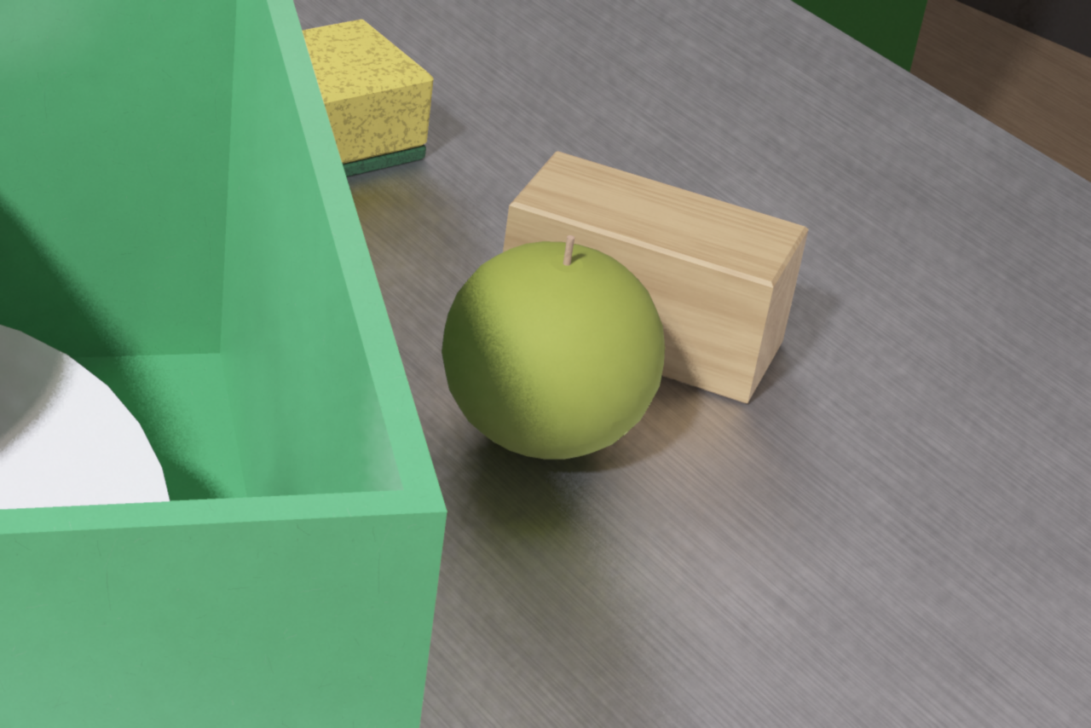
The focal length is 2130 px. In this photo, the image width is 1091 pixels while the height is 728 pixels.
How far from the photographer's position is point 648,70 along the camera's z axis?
97.7 cm

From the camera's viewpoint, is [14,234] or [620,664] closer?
[620,664]

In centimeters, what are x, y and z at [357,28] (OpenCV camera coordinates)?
(-7.8, -14.0, 88.7)

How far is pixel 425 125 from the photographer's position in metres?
0.873

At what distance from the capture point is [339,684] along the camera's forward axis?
447 millimetres

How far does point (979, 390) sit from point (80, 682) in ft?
1.472

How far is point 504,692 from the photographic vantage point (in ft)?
2.068

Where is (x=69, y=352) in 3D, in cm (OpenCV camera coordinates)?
(-16.4, -0.4, 73.3)

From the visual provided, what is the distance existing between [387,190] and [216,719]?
43.9 cm

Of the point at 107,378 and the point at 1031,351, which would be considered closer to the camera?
the point at 107,378

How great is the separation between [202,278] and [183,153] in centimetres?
5.0

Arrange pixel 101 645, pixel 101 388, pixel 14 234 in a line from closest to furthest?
pixel 101 645
pixel 101 388
pixel 14 234

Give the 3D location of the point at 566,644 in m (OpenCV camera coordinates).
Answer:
(0.006, 0.086, 0.651)

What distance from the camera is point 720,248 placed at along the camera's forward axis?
75.3cm

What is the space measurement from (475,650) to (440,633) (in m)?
0.012

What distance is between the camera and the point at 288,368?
1.917 ft

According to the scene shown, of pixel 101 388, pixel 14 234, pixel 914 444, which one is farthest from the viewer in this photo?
pixel 914 444

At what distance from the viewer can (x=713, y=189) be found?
0.894 metres

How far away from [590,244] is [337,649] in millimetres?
337

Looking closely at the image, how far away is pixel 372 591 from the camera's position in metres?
0.434

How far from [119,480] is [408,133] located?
31.3 cm

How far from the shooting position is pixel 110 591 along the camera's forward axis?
418 mm

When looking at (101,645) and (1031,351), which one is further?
(1031,351)
